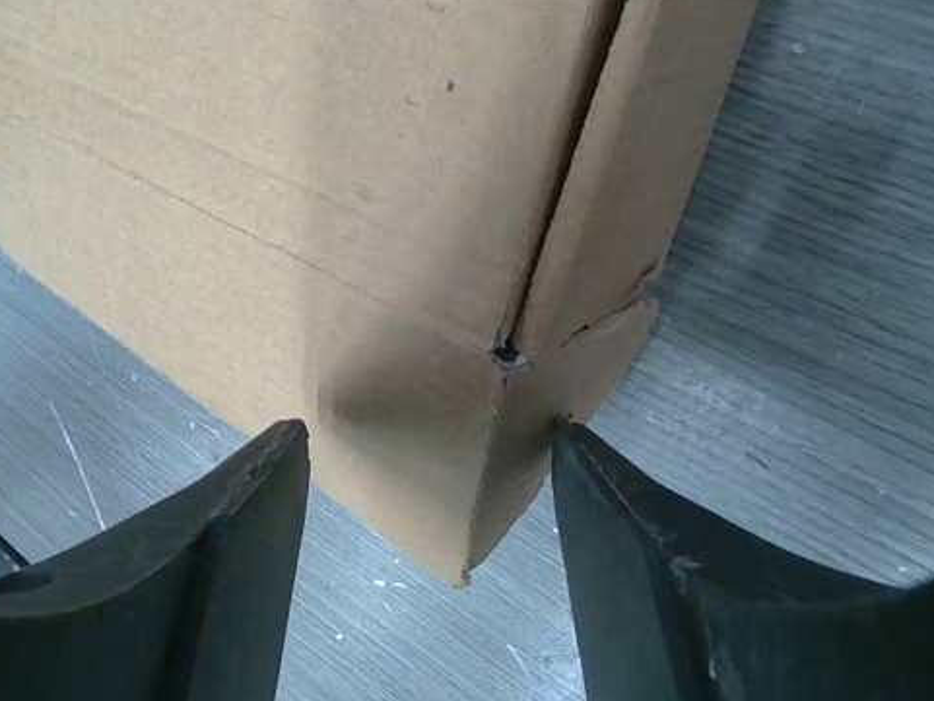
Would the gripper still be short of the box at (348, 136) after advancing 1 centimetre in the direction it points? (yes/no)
Yes
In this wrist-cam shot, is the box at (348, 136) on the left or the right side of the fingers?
Left
